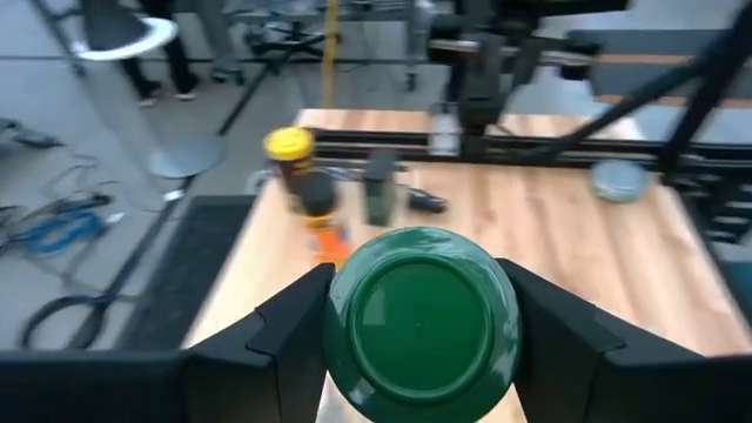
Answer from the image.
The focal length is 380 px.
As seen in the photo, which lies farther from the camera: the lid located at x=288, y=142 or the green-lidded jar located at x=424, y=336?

The lid sits farther back.

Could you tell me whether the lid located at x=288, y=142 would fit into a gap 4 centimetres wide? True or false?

false

